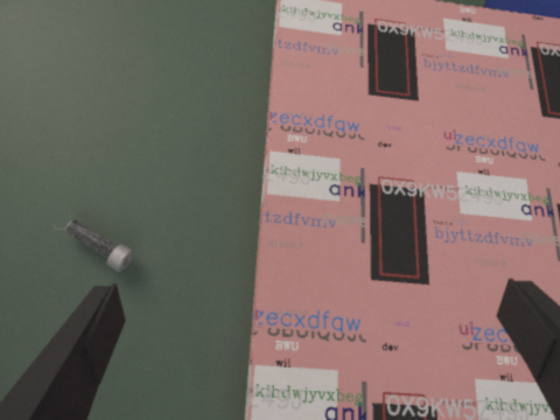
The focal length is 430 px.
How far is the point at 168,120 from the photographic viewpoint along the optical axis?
19.3cm

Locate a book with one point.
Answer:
(432, 210)

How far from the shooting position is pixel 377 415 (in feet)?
0.487

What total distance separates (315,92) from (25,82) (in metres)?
0.128

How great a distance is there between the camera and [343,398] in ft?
0.488

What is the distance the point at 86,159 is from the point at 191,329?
3.31 inches

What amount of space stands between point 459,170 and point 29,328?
0.590ft

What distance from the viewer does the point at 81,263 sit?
0.551 ft

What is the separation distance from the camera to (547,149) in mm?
194

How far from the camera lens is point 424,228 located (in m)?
0.174

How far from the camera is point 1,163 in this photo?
177mm

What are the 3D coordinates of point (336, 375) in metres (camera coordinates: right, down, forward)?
(0.020, 0.057, 0.151)

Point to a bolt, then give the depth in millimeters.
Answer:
(102, 245), 164 millimeters

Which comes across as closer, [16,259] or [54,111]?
[16,259]

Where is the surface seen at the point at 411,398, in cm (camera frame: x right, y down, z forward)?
(4.6, 6.6, 15.2)

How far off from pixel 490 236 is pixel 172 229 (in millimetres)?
129

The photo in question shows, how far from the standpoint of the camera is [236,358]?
16.4 centimetres
